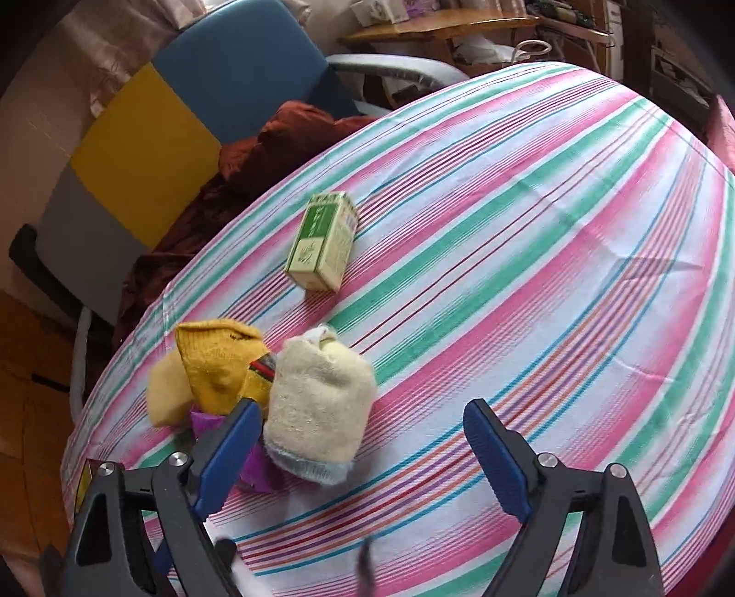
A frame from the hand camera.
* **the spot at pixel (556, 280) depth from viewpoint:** 14 cm
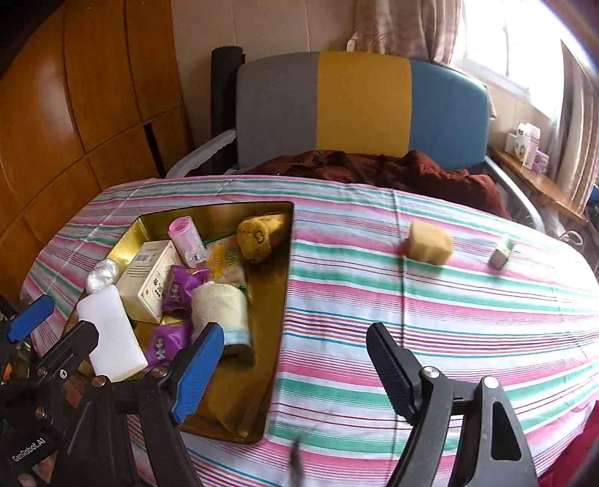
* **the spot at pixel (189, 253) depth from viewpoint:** 27 cm
